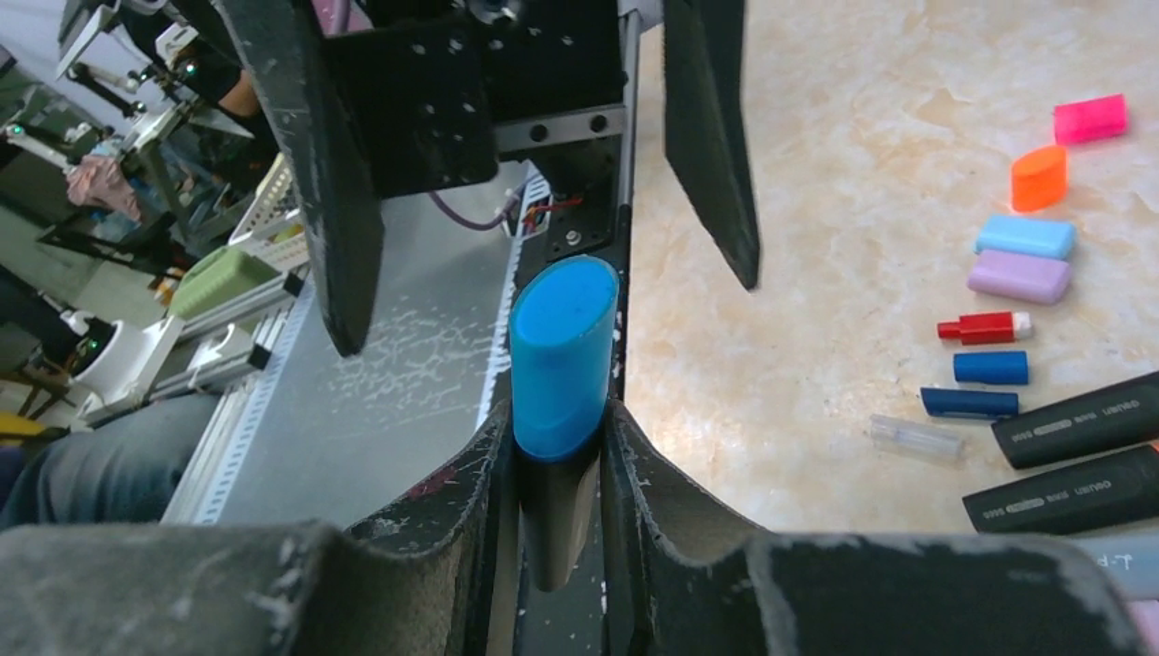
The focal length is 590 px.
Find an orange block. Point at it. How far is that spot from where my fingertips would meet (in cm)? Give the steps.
Where the fingertips would meet: at (564, 414), depth ≈ 14.9 cm
Orange block: at (1040, 167), depth ≈ 31.5 cm
Ahead = object depth − fingertip depth = 31.5 − 14.9 = 16.6 cm
Right of the fingertips ≈ 25.3 cm
Down from the fingertips ≈ -10.9 cm
Straight-line distance = √(ahead² + right² + down²) = √(16.6² + 25.3² + (-10.9)²) = 32.2 cm
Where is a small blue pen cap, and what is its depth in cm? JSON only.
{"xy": [565, 306], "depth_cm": 9.9}
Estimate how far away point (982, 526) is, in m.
0.259
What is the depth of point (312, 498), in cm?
54.2
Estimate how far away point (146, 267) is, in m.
2.775
